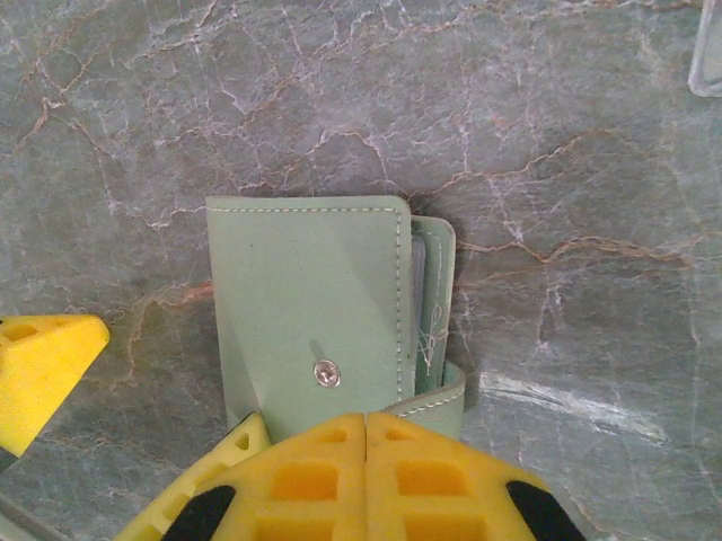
To line up with the sage-green card holder at (311, 271), the gripper must shift left.
The little silver snap at (327, 372) is positioned to the gripper's left.
For the fingertips to be even with the sage-green card holder at (311, 271), the arm must advance forty-four millimetres.
For the arm to point straight at the sage-green card holder at (311, 271), its up/down shift in the gripper's own frame is sixteen millimetres up.
